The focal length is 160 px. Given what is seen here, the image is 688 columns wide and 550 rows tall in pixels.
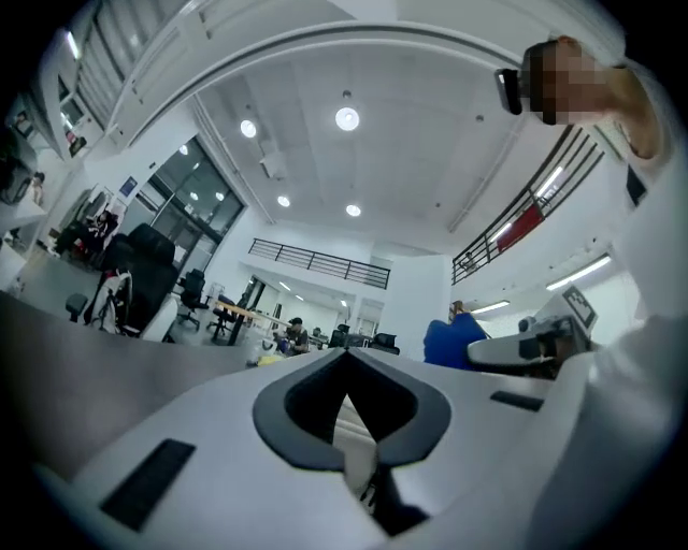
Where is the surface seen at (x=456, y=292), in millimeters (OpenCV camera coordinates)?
(2835, 603, 3617)

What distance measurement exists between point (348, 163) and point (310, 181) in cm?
168.3

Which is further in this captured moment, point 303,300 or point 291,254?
point 303,300

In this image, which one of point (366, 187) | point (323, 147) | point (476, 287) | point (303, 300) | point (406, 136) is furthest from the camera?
point (303, 300)

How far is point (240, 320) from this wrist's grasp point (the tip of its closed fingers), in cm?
366.5

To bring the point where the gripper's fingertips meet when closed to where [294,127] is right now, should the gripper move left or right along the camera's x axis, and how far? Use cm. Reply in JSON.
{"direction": "left", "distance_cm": 155.1}

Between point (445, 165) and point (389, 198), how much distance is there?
7.152 feet

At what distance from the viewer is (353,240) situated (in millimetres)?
6827

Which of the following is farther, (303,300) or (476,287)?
(303,300)

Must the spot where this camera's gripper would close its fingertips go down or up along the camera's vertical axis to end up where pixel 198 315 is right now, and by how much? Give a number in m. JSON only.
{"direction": "down", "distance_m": 1.079}

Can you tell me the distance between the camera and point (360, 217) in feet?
21.879

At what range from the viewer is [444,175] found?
415.9 cm

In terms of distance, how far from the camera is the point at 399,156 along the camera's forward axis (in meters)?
4.111

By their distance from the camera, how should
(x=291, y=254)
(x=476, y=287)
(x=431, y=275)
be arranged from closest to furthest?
(x=431, y=275) → (x=476, y=287) → (x=291, y=254)

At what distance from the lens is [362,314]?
611.6 cm

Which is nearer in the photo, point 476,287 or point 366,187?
point 476,287

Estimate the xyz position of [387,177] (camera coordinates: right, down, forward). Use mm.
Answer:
(1417, -3025, 4849)

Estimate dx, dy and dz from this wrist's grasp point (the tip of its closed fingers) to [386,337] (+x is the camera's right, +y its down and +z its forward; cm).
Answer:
(55.4, 87.4, 193.2)

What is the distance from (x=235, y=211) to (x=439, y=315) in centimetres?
725.0

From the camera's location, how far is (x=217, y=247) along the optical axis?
5.010 metres

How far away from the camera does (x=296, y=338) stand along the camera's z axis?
288.8 centimetres

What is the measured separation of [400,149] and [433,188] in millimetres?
1710

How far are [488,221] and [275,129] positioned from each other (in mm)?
8063

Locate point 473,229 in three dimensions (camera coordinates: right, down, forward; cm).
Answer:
(509.1, -157.3, 531.9)

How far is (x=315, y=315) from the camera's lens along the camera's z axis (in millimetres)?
7894

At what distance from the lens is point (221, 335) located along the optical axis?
2920mm

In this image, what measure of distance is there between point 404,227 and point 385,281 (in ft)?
8.198
